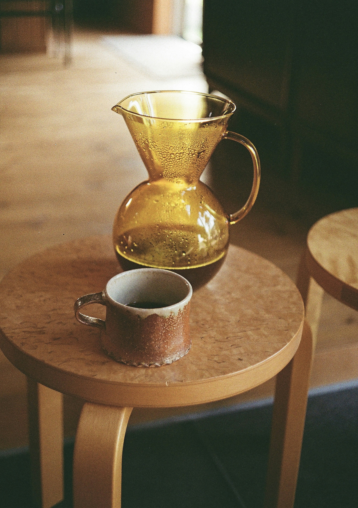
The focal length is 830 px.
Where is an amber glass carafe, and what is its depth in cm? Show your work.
Position in the image: (176, 185)
Edge pixels: (174, 270), (179, 92)
Apparent size = sqrt((179 - 174)^2 + (270 - 92)^2) = 178 px
Actual size ≈ 22.3 cm
Depth = focal length * actual size / apparent size = 830 * 22.3 / 178 = 104.0 cm
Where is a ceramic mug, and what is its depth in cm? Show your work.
Position in the image: (142, 323)
Edge pixels: (74, 309), (188, 322)
Apparent size = sqrt((188 - 74)^2 + (322 - 309)^2) = 115 px
Actual size ≈ 12.7 cm
Depth = focal length * actual size / apparent size = 830 * 12.7 / 115 = 91.7 cm
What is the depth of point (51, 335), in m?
0.961
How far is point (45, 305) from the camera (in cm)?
102.5
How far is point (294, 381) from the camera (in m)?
1.154
